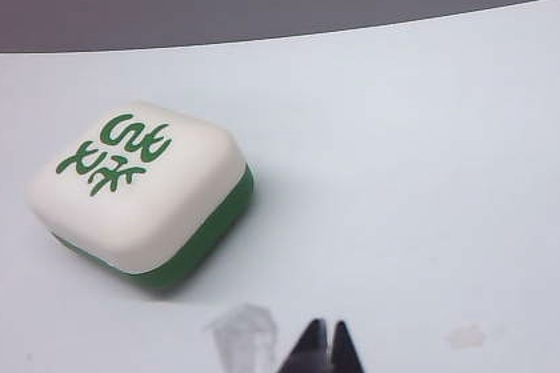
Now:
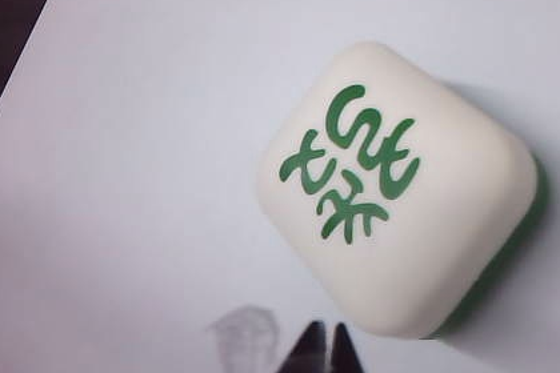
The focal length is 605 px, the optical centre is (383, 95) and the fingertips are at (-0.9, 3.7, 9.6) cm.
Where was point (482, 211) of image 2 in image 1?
[210, 164]
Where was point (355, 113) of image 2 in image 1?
[124, 127]
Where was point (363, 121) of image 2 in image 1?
[130, 130]
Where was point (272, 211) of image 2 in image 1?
[41, 202]
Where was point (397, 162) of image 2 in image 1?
[154, 143]
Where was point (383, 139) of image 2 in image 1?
[145, 135]
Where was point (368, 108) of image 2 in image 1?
[134, 123]
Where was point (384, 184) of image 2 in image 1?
[144, 156]
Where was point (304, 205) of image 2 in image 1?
[76, 182]
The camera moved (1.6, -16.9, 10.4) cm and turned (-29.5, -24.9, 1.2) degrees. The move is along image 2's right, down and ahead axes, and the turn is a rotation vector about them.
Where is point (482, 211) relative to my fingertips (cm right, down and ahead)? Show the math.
Match in image 1: (210, 164)
Lens distortion: small
With the camera's turn undone = (210, 164) rotated by (29.5, 24.9, -1.2) degrees = (479, -164)
Shift in y = -164 − 211 = -375 px
Pixels from centre = -164 − 95 = -259 px
Depth = (focal length × move down − pixels from centre × move ahead) / shift = (605 × (-16.9) − (-259) × 10.4) / (-375) = (-10224.5 − (-2693.6)) / (-375) = -7530.9 / (-375) = 20.1 cm
Right of the camera = (x − centre x) × depth / focal length = (482 − 383) × 20.1 / 605 = 3.3 cm
Down from the camera = (y − centre y) × depth / focal length = (211 − 95) × 20.1 / 605 = 3.9 cm
Offset = (right, down, depth) − fingertips = (3.3, 3.9, 20.1) − (-0.9, 3.7, 9.6) = (4.2, 0.2, 10.5) cm
Between the fingers? no
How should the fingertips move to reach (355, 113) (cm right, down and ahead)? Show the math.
Match in image 1: (124, 127)
Lens distortion: small
With the camera's turn undone = (124, 127) rotated by (29.5, 24.9, -1.2) degrees = (392, -197)
Shift in y = -197 − 113 = -310 px
Pixels from centre = -197 − 95 = -292 px
Depth = (focal length × move down − pixels from centre × move ahead) / shift = (605 × (-16.9) − (-292) × 10.4) / (-310) = (-10224.5 − (-3036.8)) / (-310) = -7187.7 / (-310) = 23.2 cm
Right of the camera = (x − centre x) × depth / focal length = (355 − 383) × 23.2 / 605 = -1.1 cm
Down from the camera = (y − centre y) × depth / focal length = (113 − 95) × 23.2 / 605 = 0.7 cm
Offset = (right, down, depth) − fingertips = (-1.1, 0.7, 23.2) − (-0.9, 3.7, 9.6) = (-0.2, -3.0, 13.6) cm
Between the fingers? no
